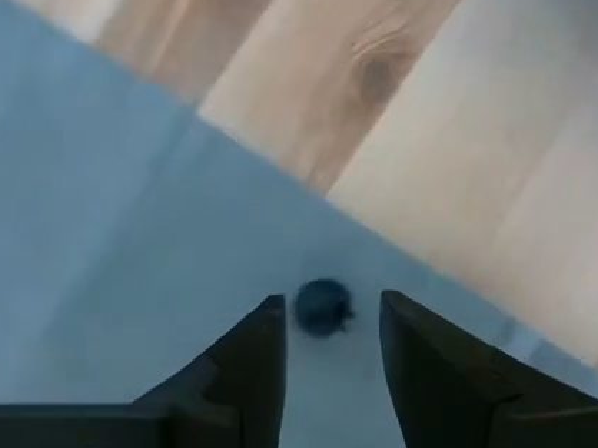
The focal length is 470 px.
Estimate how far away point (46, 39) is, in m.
0.132
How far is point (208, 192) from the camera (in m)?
0.130
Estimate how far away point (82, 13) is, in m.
0.133
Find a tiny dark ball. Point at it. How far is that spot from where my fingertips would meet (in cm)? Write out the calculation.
Where the fingertips would meet: at (331, 313), depth ≈ 11.0 cm
Tiny dark ball: at (322, 312), depth ≈ 12.9 cm
Ahead = object depth − fingertip depth = 12.9 − 11.0 = 1.9 cm
Right of the fingertips ≈ -0.1 cm
Down from the fingertips ≈ 0.3 cm
Distance = √(ahead² + right² + down²) = √(1.9² + (-0.1)² + 0.3²) = 1.9 cm
